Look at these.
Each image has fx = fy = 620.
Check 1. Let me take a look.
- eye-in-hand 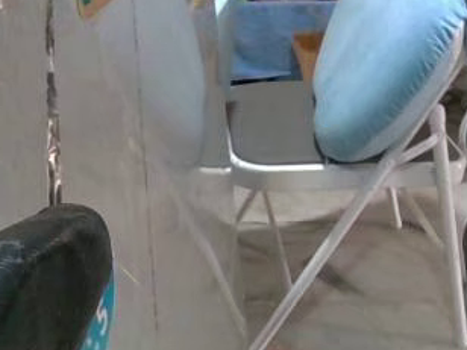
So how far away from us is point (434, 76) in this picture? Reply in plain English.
Looking through the camera, point (434, 76) is about 81.6 centimetres away.
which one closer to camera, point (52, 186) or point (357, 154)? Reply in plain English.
Between point (52, 186) and point (357, 154), the one that comes first in depth is point (52, 186).
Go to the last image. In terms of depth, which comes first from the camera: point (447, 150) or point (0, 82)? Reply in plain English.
Of point (447, 150) and point (0, 82), the camera is closer to point (0, 82).
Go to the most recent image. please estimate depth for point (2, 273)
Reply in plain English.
Relative to the camera, point (2, 273) sits at a depth of 7.0 centimetres.
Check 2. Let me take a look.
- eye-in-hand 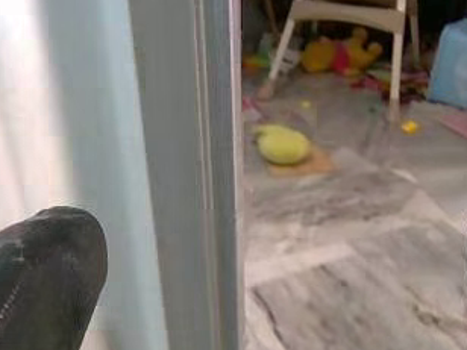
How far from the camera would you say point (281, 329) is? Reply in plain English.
The estimated depth of point (281, 329) from the camera is 126.4 centimetres.
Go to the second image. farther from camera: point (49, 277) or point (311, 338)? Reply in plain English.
Seen from the camera, of point (49, 277) and point (311, 338) the further one is point (311, 338).
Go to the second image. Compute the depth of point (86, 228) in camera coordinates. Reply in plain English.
The estimated depth of point (86, 228) from the camera is 9.9 centimetres.
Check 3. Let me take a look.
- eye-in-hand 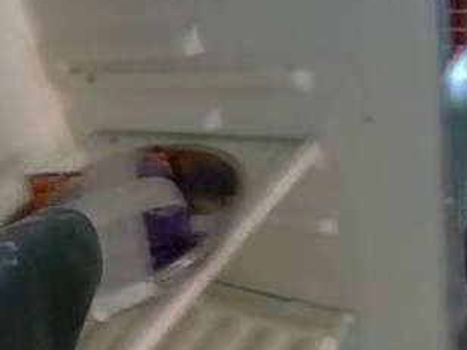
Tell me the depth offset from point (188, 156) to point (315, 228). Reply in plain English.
How much farther point (315, 228) is than point (188, 156) from the camera: 9.4 centimetres.
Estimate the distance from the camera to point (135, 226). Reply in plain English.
The distance between the camera and point (135, 226) comes out to 35.0 centimetres.
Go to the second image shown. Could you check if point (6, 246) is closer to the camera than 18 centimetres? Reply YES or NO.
YES
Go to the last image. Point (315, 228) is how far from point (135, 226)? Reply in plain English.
The Euclidean distance from point (135, 226) to point (315, 228) measures 20.3 centimetres.
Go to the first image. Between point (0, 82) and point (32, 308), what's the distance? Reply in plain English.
The vector from point (0, 82) to point (32, 308) has a length of 9.7 centimetres.
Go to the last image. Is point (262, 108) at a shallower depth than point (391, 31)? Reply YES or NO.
NO
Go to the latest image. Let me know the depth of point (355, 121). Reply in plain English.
Point (355, 121) is at a depth of 43.8 centimetres.
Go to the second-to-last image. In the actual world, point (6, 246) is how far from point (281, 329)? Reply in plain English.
Taking depth into account, point (6, 246) and point (281, 329) are 123.2 centimetres apart.
